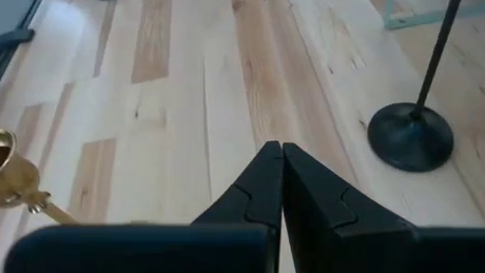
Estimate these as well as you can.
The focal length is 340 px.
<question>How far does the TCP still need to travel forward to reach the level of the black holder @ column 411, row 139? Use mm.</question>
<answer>Estimated 146 mm.</answer>
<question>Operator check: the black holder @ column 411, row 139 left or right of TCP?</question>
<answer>Right, I think.</answer>
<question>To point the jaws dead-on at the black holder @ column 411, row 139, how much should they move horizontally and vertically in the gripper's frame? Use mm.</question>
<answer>Shift 118 mm to the right and 70 mm down.</answer>
